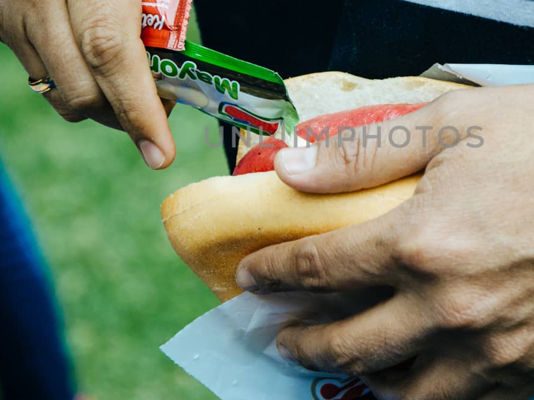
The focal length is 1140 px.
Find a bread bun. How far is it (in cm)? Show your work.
Pixel: (277, 206)
Edge pixels: (184, 261), (443, 80)
Apparent size = sqrt((443 - 184)**2 + (261 - 80)**2) = 316 px
Real size ~ 12.2 cm
Depth = focal length * real size / apparent size = 1140 * 12.2 / 316 = 44.0 cm
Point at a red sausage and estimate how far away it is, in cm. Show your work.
Pixel: (322, 132)
Edge pixels: (235, 167), (424, 103)
Apparent size = sqrt((424 - 235)**2 + (167 - 103)**2) = 200 px
Real size ~ 8.1 cm
Depth = focal length * real size / apparent size = 1140 * 8.1 / 200 = 46.2 cm
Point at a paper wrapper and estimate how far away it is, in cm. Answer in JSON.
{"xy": [258, 320], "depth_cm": 45.6}
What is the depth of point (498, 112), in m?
0.389
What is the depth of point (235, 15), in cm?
52.7
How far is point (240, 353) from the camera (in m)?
0.463
